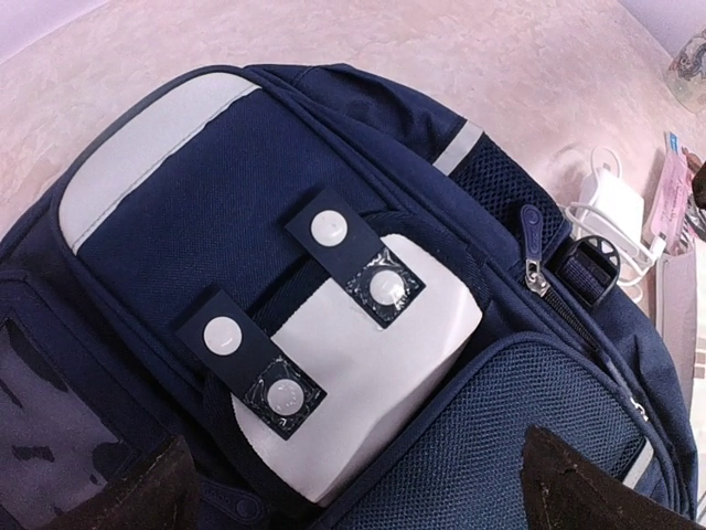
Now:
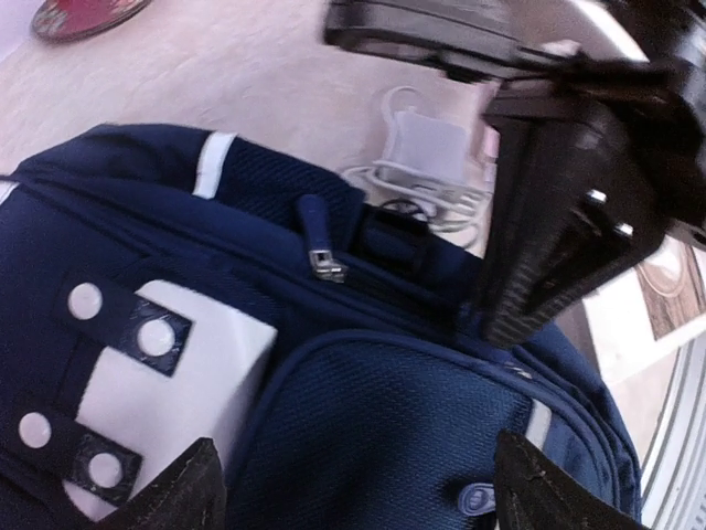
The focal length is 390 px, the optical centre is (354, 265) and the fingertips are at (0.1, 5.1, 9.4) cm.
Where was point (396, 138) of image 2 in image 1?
[595, 189]
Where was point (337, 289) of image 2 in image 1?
[537, 301]
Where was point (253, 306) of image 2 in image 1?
[478, 290]
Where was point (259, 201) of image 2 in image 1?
[485, 197]
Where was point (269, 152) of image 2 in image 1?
[508, 159]
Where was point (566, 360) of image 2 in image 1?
[674, 419]
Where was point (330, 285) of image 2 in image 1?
[533, 295]
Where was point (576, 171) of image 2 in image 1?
out of view
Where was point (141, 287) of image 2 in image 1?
[385, 236]
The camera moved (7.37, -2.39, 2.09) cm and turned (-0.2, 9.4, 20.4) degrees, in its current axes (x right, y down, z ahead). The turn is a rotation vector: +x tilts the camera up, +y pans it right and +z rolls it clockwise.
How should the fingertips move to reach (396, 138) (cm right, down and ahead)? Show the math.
In image 1: (595, 189)
Lens distortion: too large to triangulate
Depth by eye ≈ 23.1 cm
Right of the camera ≈ 2.6 cm
Down from the camera ≈ -7.8 cm
Offset = (right, down, depth) - fingertips = (2.6, -7.8, 23.1) - (0.1, 5.1, 9.4) = (2.5, -12.9, 13.7) cm
Is that point where the fingertips would close? no
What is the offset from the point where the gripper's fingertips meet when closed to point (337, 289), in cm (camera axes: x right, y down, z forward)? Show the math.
In image 1: (537, 301)
Lens distortion: too large to triangulate
Depth by eye ≈ 17.0 cm
Right of the camera = (x - centre x) · depth / focal length = (337 - 354) · 17.0 / 390 = -0.7 cm
Down from the camera = (y - centre y) · depth / focal length = (289 - 265) · 17.0 / 390 = 1.0 cm
Offset = (right, down, depth) - fingertips = (-0.7, 1.0, 17.0) - (0.1, 5.1, 9.4) = (-0.8, -4.1, 7.6) cm
Is that point where the fingertips would close? no
